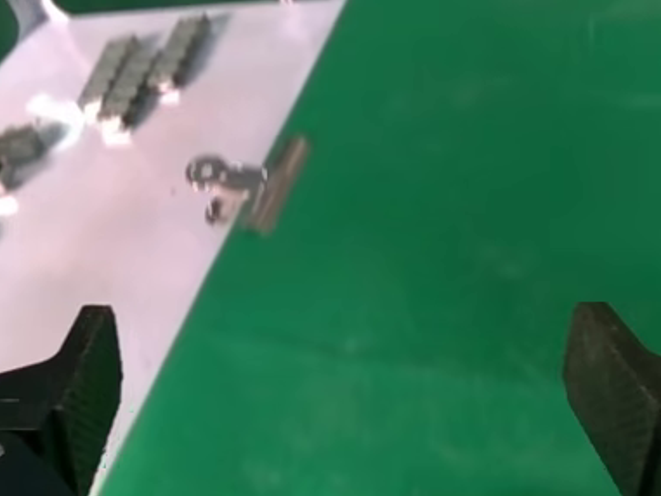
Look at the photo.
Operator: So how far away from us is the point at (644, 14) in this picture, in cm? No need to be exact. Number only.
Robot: 47
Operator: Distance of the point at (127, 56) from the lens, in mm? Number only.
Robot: 764
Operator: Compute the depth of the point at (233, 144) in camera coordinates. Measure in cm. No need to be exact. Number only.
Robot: 67
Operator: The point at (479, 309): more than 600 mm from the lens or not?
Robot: No
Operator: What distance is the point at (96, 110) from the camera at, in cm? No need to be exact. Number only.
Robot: 73
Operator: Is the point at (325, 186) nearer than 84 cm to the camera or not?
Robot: Yes
